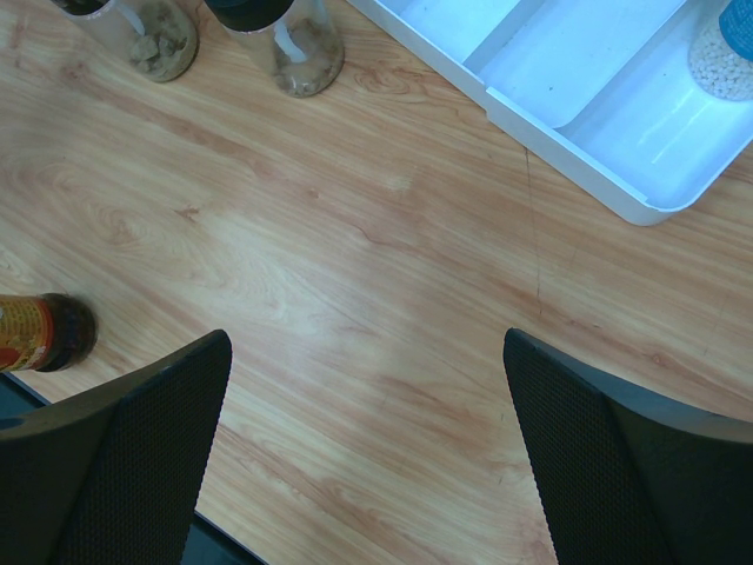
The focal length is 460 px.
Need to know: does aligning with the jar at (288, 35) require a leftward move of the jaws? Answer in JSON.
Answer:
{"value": true}
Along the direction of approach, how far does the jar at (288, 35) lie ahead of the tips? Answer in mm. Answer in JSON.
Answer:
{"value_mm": 229}
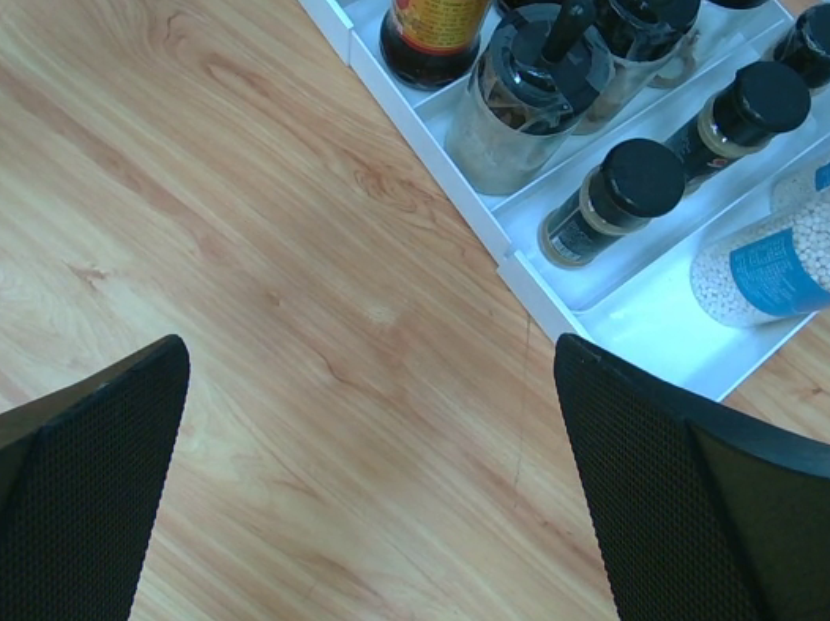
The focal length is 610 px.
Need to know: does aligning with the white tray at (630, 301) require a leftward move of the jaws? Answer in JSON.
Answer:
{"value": false}
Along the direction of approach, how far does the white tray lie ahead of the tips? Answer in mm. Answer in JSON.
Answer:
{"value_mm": 157}
